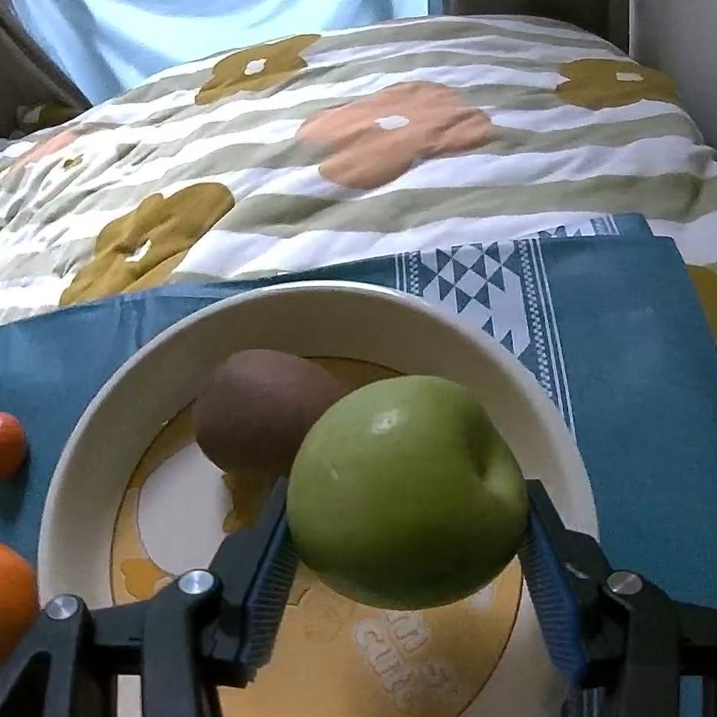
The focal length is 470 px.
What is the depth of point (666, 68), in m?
0.802
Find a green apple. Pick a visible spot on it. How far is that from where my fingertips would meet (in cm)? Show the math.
Where the fingertips would meet: pixel (410, 500), depth ≈ 12.9 cm
Green apple: pixel (406, 506), depth ≈ 8.3 cm
Forward = object depth − fingertip depth = 8.3 − 12.9 = -4.6 cm
Right of the fingertips ≈ -0.1 cm
Down from the fingertips ≈ -1.2 cm
Total distance = √(forward² + right² + down²) = √((-4.6)² + (-0.1)² + (-1.2)²) = 4.8 cm
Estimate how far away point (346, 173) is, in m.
0.586
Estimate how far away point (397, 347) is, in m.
0.179
